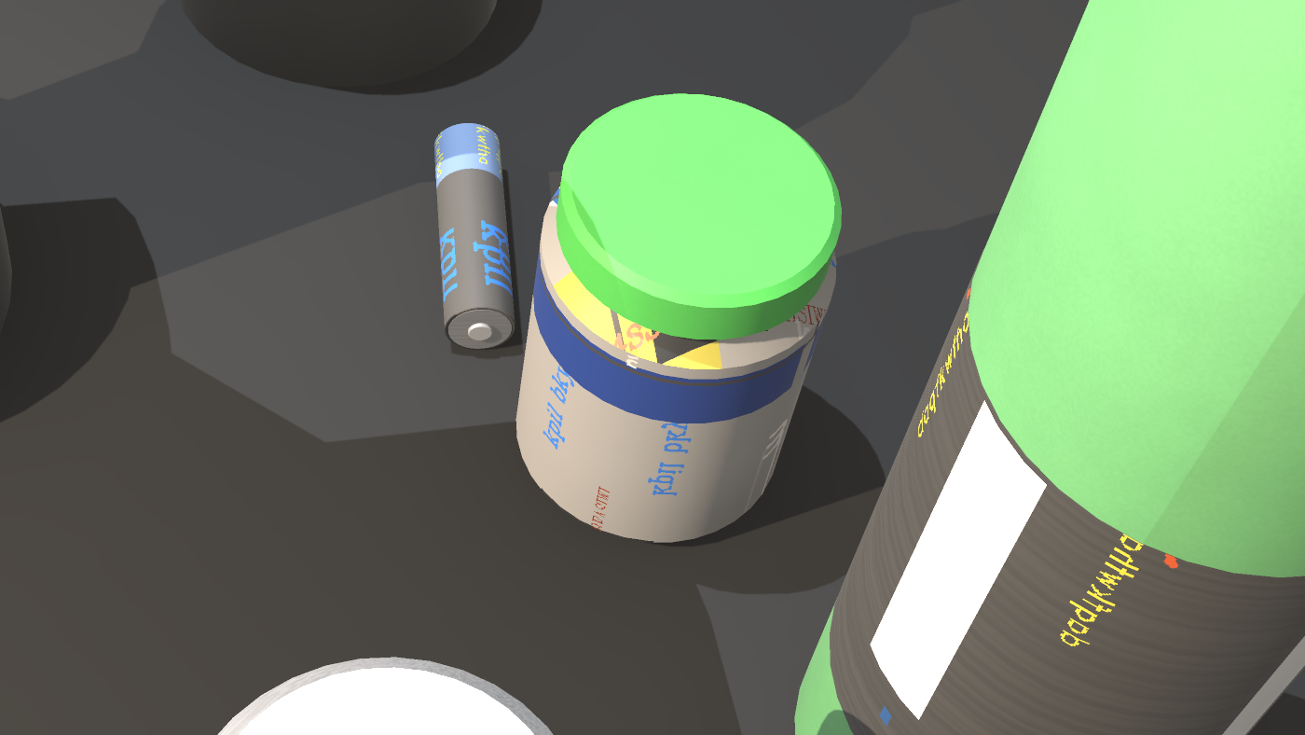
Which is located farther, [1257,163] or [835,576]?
[835,576]

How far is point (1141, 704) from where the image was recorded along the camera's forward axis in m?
0.343

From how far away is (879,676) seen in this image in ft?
1.278

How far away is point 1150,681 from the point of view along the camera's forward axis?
33.6 centimetres

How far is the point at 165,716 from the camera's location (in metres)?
0.434

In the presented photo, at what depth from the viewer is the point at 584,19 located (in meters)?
0.587

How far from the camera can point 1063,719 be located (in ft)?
1.159

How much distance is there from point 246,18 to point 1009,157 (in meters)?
0.227

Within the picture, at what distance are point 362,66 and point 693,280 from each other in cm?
18.7

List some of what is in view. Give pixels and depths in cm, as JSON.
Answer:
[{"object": "jar", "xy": [674, 314], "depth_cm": 40.4}]

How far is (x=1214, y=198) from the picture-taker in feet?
0.842

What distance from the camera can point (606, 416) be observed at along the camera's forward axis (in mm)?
435

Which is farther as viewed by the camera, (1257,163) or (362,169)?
(362,169)

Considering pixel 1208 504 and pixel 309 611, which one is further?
pixel 309 611

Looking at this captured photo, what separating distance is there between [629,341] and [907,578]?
0.085 m

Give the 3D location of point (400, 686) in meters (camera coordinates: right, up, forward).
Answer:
(-0.041, -0.052, 0.312)

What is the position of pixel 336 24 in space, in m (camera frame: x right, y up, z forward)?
(-0.088, 0.096, 0.537)
